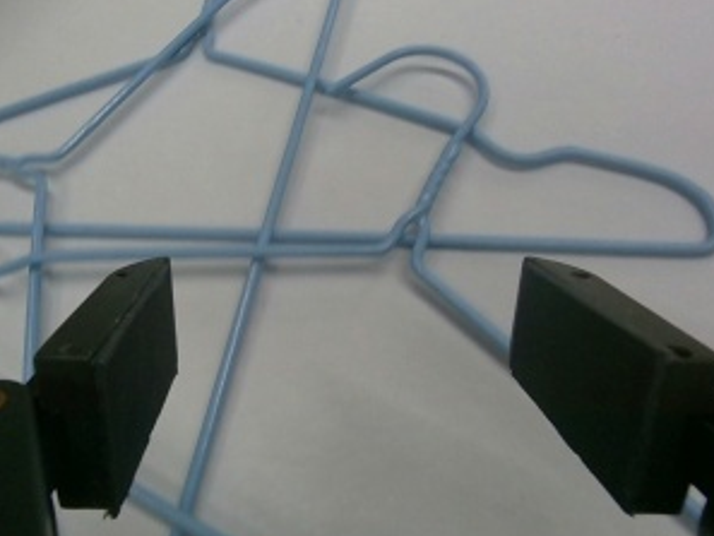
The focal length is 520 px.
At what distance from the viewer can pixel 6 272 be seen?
18.9cm

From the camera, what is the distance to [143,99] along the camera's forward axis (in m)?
0.229

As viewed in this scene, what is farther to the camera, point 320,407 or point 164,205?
point 164,205

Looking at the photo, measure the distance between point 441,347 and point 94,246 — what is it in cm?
13.5

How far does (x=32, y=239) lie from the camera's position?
0.193 meters

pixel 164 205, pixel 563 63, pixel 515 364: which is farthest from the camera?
pixel 563 63

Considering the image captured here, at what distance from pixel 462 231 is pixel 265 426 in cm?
9.5

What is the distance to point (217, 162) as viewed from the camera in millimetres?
209

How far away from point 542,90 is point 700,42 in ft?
0.219

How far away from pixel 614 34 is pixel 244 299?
0.619 feet

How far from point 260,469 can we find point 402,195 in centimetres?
10.8

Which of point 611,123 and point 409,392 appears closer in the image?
point 409,392

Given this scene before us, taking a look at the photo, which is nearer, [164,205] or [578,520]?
[578,520]

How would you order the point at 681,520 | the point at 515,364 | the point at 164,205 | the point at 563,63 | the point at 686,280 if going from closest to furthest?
the point at 515,364
the point at 681,520
the point at 686,280
the point at 164,205
the point at 563,63

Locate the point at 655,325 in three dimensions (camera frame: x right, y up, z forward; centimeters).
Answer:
(4.1, -0.8, 7.9)

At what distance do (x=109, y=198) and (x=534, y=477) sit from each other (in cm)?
18.2

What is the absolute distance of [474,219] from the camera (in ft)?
0.629

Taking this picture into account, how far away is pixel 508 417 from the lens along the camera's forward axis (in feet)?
0.523

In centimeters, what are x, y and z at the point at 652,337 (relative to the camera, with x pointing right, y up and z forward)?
(3.9, -0.9, 7.5)

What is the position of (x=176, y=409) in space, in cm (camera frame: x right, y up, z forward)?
(-5.9, -4.6, 16.3)

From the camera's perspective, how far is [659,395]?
0.072 metres

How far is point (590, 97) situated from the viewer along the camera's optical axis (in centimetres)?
21.6

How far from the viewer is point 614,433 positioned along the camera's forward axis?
7.9 cm
